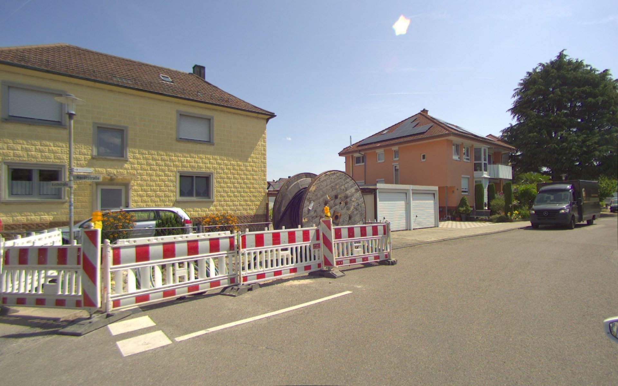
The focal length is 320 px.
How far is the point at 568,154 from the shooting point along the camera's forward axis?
3416cm

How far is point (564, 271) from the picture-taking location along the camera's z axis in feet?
22.5

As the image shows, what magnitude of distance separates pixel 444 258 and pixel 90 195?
13846mm

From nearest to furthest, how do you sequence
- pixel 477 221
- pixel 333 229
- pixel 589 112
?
1. pixel 333 229
2. pixel 477 221
3. pixel 589 112

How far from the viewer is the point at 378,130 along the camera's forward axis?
35.0m

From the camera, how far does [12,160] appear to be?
11.8 metres

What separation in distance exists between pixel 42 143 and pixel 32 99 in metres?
1.69

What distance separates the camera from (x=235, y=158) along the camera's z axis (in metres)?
17.5

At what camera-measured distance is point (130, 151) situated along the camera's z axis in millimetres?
14300

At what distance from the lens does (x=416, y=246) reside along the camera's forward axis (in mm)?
11477

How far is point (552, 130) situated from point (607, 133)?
478cm

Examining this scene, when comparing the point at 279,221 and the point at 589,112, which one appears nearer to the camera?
the point at 279,221

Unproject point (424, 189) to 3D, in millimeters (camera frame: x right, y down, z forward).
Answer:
(6871, -329, 19292)

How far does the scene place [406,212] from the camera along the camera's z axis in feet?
59.6

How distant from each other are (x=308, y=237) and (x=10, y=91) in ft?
42.9

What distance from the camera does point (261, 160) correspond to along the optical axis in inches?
731

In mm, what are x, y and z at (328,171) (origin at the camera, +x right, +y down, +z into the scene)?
(466, -608, 8515)

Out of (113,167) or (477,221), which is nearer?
(113,167)

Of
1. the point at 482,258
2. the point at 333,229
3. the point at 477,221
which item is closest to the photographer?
the point at 333,229

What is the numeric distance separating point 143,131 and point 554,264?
15.9 metres

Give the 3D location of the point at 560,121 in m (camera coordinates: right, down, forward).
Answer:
(28.50, -8.16, 36.19)

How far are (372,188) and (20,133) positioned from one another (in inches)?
590

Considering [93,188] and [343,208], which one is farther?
[93,188]
